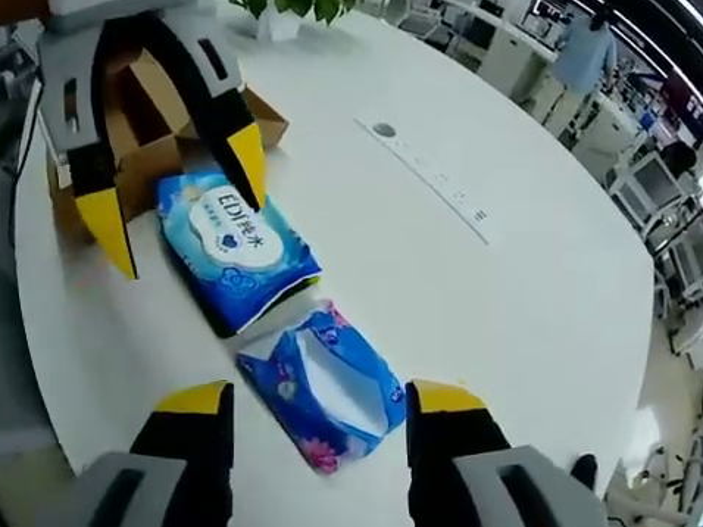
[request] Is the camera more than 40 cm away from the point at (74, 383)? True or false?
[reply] False.
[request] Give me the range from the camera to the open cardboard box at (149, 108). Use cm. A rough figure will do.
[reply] Around 31 cm.
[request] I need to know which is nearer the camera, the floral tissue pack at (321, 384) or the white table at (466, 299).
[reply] That would be the floral tissue pack.
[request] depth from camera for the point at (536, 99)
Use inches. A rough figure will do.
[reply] I'd estimate 103 in.
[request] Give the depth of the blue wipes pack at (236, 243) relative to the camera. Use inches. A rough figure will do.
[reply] Close to 11 in.
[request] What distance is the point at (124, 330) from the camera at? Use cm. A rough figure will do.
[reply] Looks like 24 cm.
